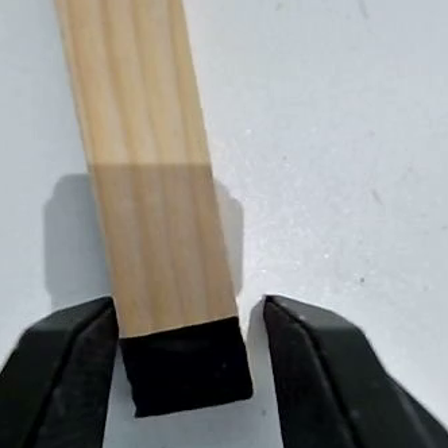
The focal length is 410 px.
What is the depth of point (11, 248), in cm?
10.5
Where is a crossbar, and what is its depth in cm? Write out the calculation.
Pixel: (142, 109)
Edge pixels: (92, 177), (207, 156)
Size in pixels = √((207 - 92)² + (177 - 156)²) = 117 px
Real size ≈ 2.6 cm
Depth = focal length × real size / size in pixels = 410 × 2.6 / 117 = 9.1 cm
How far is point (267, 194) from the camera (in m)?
0.106
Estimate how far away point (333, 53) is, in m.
0.105
